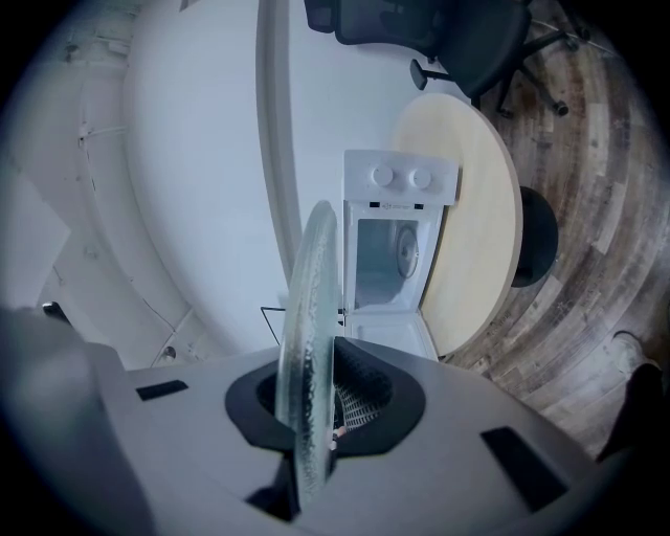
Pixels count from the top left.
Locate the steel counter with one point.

not found

